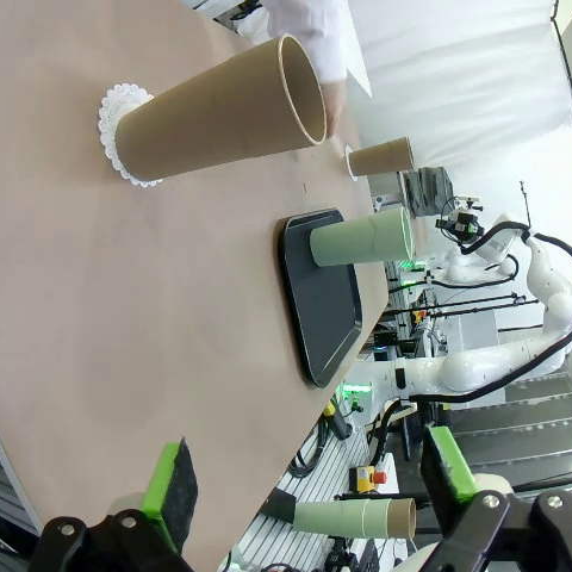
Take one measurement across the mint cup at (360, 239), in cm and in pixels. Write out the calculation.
Real size: about 6.6 cm
Edge pixels: (358, 219), (364, 261)
Size in pixels = sqrt((364 - 358)^2 + (261 - 219)^2) = 42 px
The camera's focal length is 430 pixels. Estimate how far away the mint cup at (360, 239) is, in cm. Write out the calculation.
Depth = focal length * real size / size in pixels = 430 * 6.6 / 42 = 67.6 cm
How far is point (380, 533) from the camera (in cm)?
74.8
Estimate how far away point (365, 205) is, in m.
1.145
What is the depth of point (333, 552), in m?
0.932
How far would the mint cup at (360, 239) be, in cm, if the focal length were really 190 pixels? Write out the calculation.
Depth = focal length * real size / size in pixels = 190 * 6.6 / 42 = 29.9 cm
